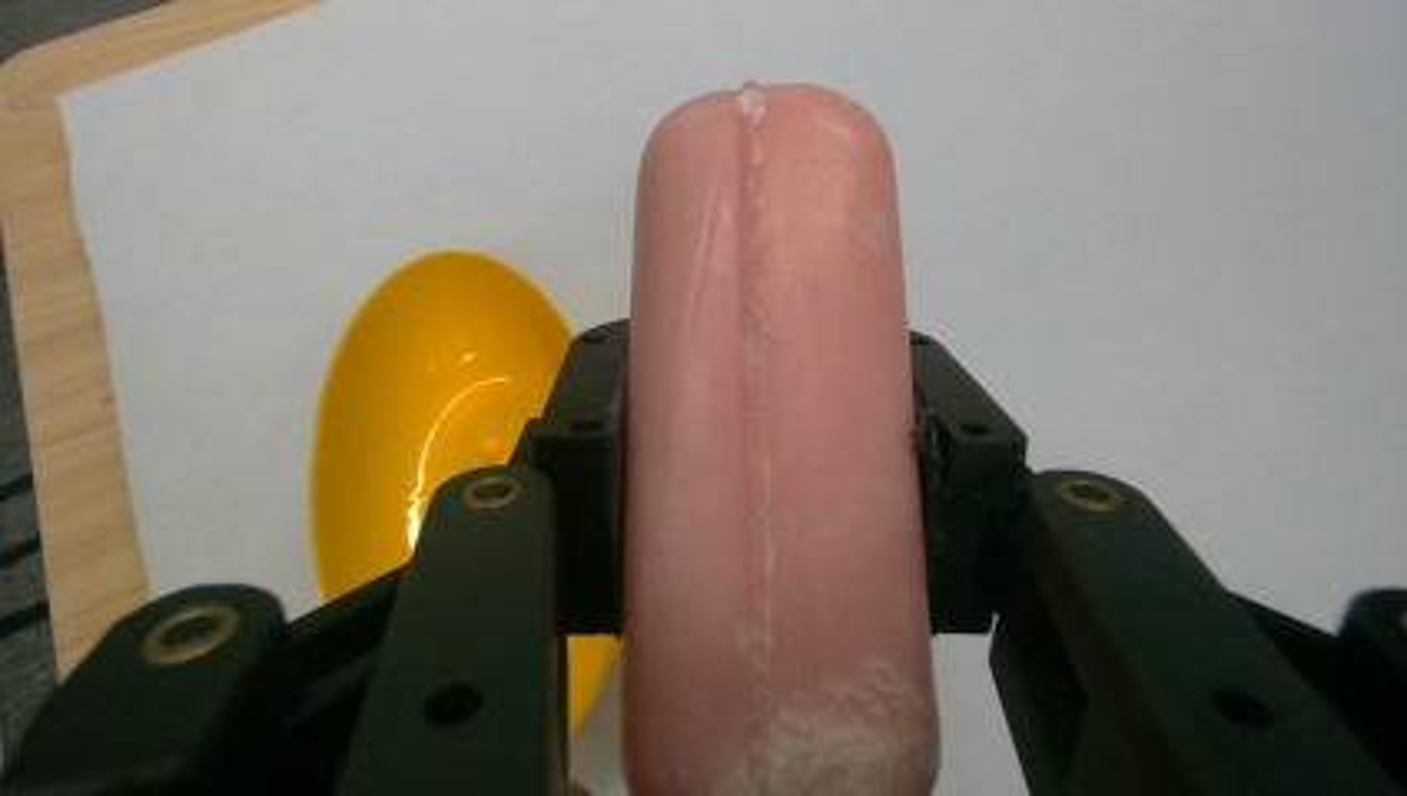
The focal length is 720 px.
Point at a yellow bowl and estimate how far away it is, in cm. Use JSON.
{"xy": [429, 449], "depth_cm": 20.1}
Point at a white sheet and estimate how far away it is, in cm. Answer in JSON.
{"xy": [1159, 213], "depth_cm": 25.9}
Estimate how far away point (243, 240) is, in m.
0.262
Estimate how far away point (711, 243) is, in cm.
8.8
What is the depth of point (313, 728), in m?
0.062
